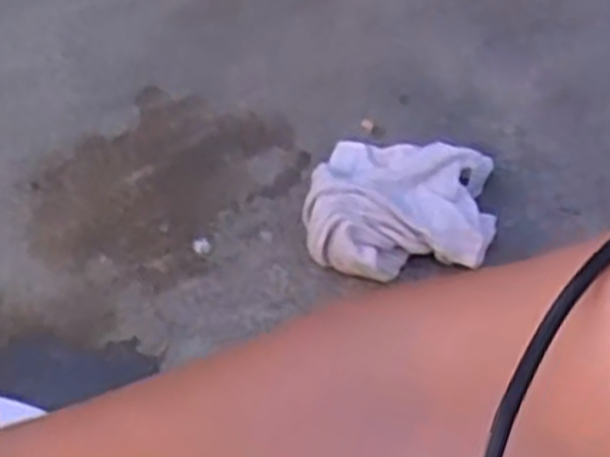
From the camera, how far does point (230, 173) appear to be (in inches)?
41.24

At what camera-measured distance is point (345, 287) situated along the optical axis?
98.0cm

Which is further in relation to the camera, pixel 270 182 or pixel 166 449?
pixel 270 182

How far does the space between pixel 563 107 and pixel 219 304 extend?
0.474 meters

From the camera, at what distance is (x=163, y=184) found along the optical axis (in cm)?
103.1

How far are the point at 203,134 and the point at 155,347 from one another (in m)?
0.258

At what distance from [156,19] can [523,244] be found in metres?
0.506

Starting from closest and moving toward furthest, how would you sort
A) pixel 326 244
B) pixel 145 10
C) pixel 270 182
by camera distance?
pixel 326 244 < pixel 270 182 < pixel 145 10

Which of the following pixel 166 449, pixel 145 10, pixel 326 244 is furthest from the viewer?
pixel 145 10

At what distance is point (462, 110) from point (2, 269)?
1.788ft

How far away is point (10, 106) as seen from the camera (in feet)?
3.546

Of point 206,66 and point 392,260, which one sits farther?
point 206,66

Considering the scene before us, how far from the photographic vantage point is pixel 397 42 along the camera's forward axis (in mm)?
1166

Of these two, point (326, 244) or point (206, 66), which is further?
point (206, 66)

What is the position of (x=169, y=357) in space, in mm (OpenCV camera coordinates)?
(-134, 127, 934)

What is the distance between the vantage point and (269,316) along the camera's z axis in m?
0.961

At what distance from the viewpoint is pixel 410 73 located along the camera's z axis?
1.146 meters

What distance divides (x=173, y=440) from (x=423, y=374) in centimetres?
9.8

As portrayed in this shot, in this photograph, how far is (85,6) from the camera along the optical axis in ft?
3.774

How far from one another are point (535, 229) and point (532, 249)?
0.022 m

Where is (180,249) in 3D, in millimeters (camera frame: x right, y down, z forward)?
(-130, 22, 998)

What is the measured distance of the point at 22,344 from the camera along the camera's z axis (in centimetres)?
93.4

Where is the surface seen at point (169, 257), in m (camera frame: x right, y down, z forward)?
(-0.142, 0.031, 0.993)
